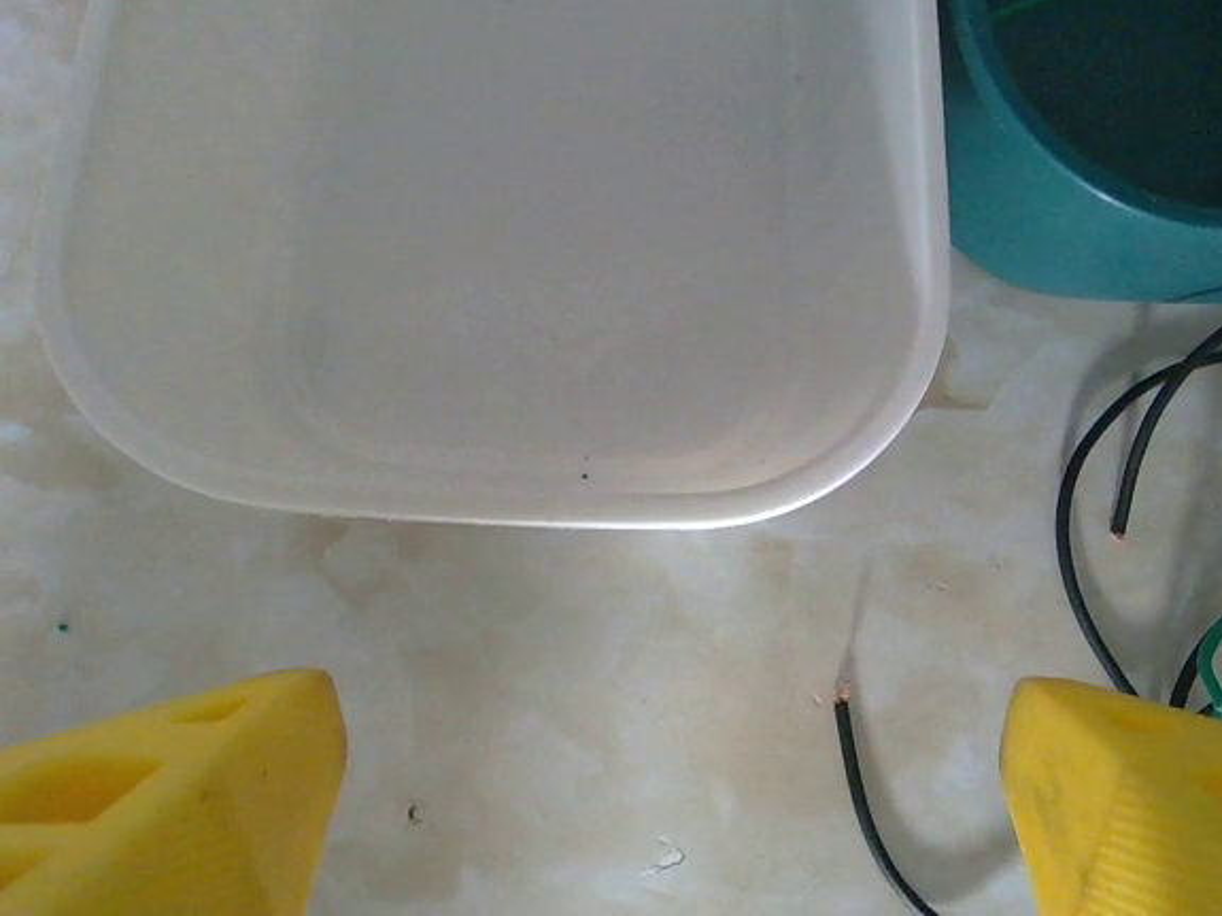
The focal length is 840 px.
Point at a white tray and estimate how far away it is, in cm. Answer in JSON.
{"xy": [489, 215], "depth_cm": 21.8}
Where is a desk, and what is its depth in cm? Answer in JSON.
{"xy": [532, 640], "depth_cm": 19.4}
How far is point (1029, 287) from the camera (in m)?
0.217
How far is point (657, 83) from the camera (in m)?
0.233
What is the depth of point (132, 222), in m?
0.156
